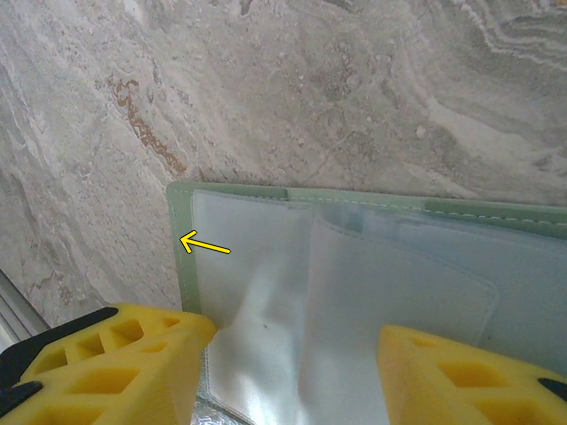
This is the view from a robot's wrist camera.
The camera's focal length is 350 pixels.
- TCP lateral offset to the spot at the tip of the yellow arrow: 47 mm left.
